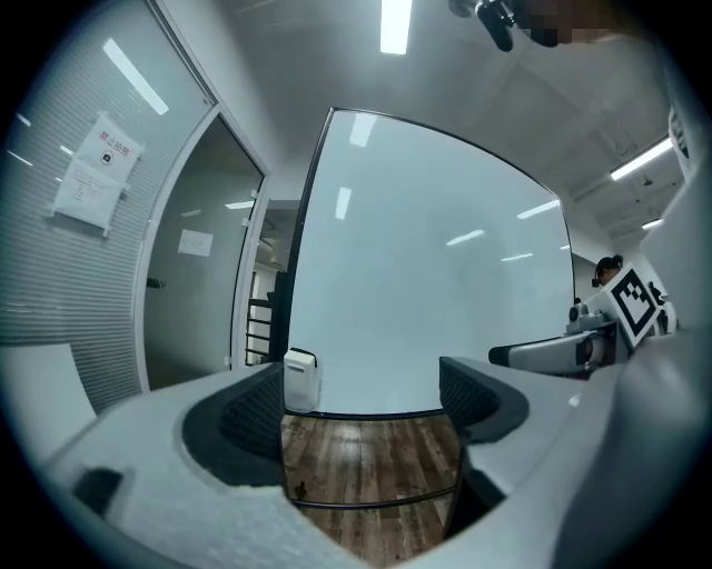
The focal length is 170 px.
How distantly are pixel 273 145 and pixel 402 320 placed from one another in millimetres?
2186

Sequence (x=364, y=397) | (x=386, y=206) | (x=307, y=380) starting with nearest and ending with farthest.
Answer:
(x=307, y=380) → (x=364, y=397) → (x=386, y=206)

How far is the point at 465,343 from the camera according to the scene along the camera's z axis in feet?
1.197

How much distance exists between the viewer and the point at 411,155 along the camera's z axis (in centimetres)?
39.8

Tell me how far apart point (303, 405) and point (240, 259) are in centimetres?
169.2

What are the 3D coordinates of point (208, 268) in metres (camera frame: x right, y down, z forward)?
(-1.226, -0.123, 1.098)

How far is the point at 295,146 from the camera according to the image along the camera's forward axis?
5.604ft

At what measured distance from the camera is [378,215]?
373 mm

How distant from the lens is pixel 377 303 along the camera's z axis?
0.356 metres

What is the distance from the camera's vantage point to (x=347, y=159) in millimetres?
379

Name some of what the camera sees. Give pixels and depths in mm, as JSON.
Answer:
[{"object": "box", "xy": [299, 380], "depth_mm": 262}]

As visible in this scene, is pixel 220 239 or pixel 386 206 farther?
pixel 220 239

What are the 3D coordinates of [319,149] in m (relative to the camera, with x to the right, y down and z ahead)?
(-0.105, -0.360, 0.374)

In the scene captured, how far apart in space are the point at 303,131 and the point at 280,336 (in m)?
2.601

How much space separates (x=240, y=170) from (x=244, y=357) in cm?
186.3

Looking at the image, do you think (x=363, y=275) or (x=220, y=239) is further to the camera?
(x=220, y=239)

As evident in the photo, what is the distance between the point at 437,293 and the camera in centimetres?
37.0

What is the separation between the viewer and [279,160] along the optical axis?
1603 millimetres
